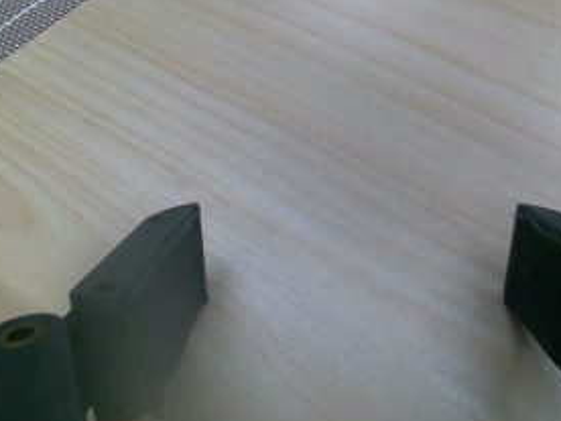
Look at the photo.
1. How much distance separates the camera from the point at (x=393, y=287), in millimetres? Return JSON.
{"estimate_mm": 103}
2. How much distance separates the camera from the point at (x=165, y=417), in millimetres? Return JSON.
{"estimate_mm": 94}
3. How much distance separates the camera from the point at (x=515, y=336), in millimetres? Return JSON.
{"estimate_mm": 95}
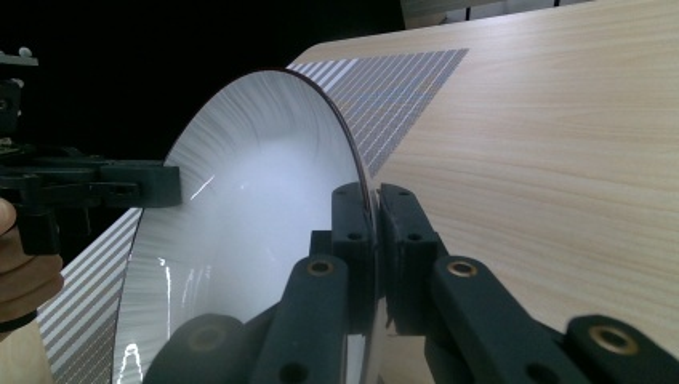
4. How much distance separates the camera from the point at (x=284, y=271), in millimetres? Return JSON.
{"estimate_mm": 167}
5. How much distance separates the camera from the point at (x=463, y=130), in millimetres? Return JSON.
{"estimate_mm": 273}
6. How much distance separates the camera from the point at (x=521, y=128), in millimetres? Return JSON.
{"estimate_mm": 247}
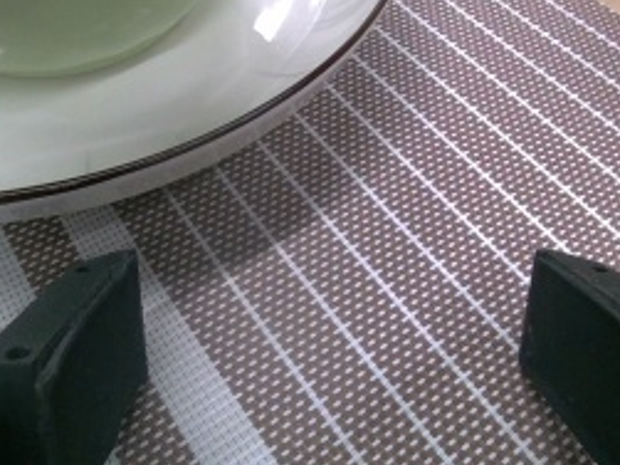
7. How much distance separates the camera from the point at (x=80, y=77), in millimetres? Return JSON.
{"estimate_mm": 129}
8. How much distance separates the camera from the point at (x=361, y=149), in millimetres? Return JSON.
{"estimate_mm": 131}
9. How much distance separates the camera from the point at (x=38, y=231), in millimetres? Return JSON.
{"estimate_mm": 114}
